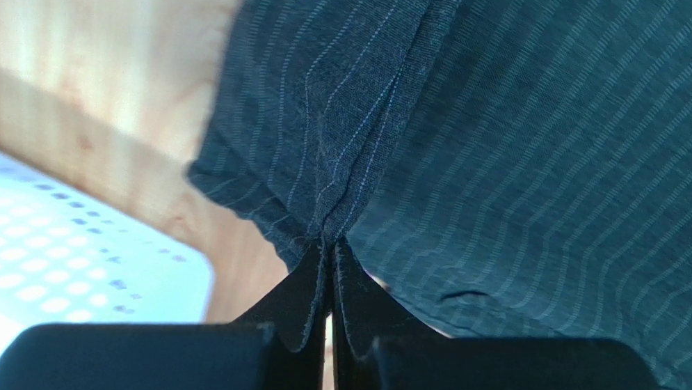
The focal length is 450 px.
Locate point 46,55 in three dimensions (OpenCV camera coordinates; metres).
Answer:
(-0.156, -0.073, 0.228)

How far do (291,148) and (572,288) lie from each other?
0.484 feet

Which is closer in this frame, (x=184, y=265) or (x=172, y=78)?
(x=172, y=78)

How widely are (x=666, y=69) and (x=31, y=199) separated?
296 mm

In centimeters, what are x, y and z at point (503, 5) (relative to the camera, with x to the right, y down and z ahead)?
(6.0, -7.2, 17.2)

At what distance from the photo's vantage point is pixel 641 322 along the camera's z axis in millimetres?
220

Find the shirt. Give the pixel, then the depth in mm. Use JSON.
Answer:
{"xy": [530, 113], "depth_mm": 186}

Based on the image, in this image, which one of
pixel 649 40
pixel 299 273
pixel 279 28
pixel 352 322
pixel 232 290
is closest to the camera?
pixel 352 322

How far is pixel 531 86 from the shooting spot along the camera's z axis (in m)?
0.182

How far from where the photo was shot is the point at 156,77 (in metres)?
0.222

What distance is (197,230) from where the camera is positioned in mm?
260

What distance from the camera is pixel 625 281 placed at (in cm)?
21.5

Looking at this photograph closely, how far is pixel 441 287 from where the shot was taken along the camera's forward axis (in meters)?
0.237

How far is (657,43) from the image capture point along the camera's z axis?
16.9cm

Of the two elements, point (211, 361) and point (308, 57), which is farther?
point (308, 57)

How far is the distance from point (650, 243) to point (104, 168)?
11.12 inches

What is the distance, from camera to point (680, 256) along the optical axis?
20.6cm
